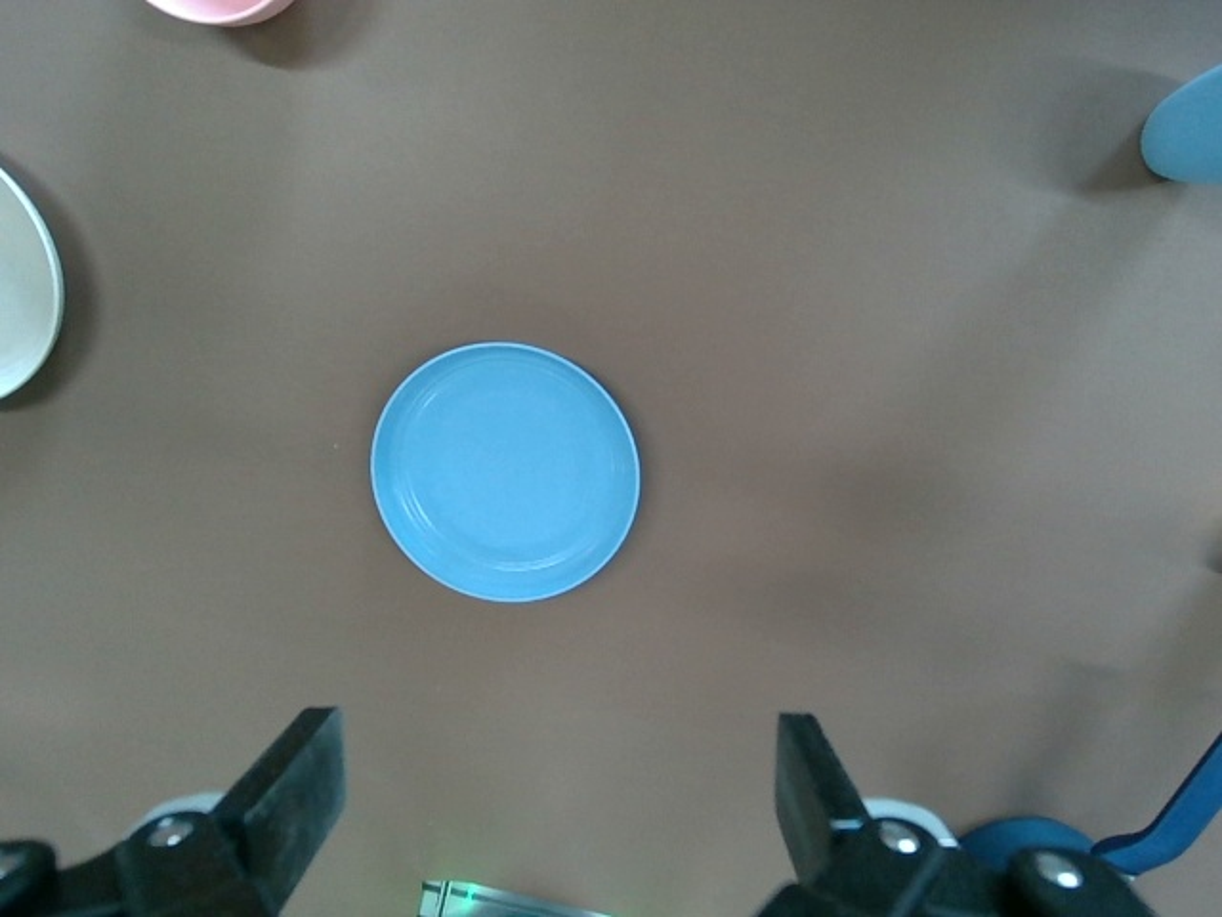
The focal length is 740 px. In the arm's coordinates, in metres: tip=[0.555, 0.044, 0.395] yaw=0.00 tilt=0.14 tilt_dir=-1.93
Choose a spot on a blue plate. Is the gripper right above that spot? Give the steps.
Blue plate: pixel (506, 467)
Spot straight below the gripper: (620, 415)
Error right in the picture ≈ -0.087 m
Error up in the picture ≈ -0.042 m
Picture right, in the arm's axes = (cos(yaw), sin(yaw)) = (cos(0.00), sin(0.00)) = (1.000, 0.000)
Picture up, in the arm's axes = (-sin(yaw), cos(yaw)) = (0.000, 1.000)
Move = error right · picture right + error up · picture up = -0.087 · (1.000, 0.000) + (-0.042) · (0.000, 1.000) = (-0.087, -0.042) m
Goal = tip + move = (0.555, 0.044) + (-0.087, -0.042) = (0.468, 0.002) m
Length of the move = √((-0.087)² + (-0.042)²) = 0.097 m
Lined up (within 0.02 m)? 0.097 ≥ 0.02, so no
